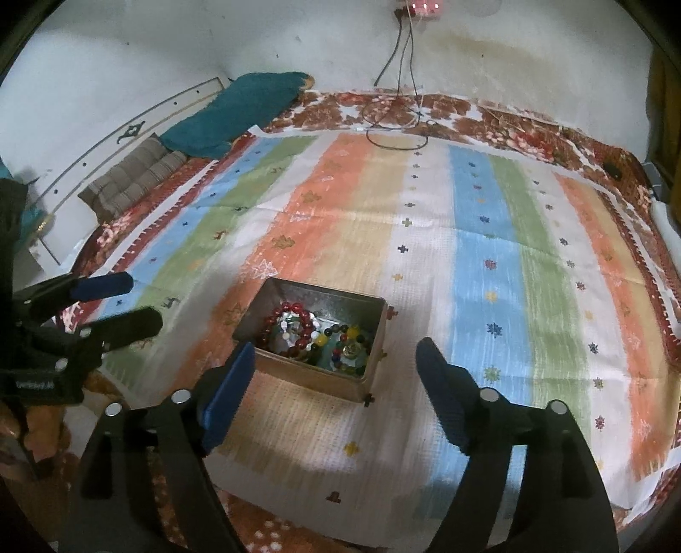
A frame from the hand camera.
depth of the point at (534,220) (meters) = 0.407
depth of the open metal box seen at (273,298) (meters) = 0.310
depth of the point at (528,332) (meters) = 0.273
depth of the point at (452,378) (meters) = 0.086
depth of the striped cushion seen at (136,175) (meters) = 0.621
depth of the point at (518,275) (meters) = 0.332
